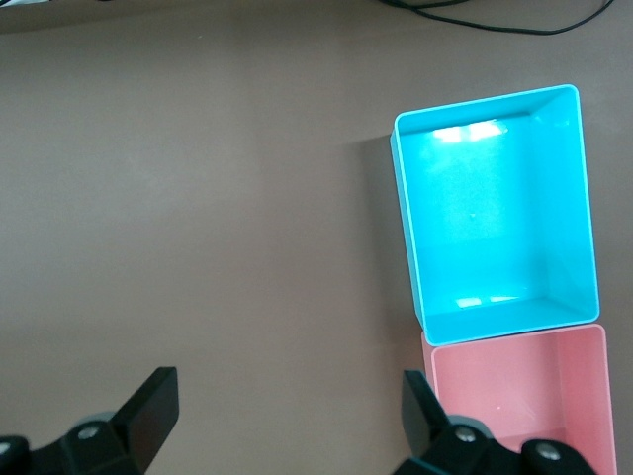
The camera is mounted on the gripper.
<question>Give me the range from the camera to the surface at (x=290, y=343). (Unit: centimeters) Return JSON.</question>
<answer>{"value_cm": 64.8}</answer>
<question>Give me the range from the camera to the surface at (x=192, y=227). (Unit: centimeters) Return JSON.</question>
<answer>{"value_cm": 63.3}</answer>
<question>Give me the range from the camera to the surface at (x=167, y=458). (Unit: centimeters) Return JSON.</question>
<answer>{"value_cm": 67.1}</answer>
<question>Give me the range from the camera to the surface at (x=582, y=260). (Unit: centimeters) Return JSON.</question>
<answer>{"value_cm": 54.1}</answer>
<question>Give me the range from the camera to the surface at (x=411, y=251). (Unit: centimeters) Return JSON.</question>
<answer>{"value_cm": 56.0}</answer>
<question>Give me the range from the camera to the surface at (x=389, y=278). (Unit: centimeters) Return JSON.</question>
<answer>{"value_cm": 63.4}</answer>
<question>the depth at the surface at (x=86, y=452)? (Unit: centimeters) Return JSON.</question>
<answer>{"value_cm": 9.8}</answer>
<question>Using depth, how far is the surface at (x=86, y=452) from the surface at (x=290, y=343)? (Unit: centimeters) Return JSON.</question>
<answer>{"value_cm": 56.4}</answer>
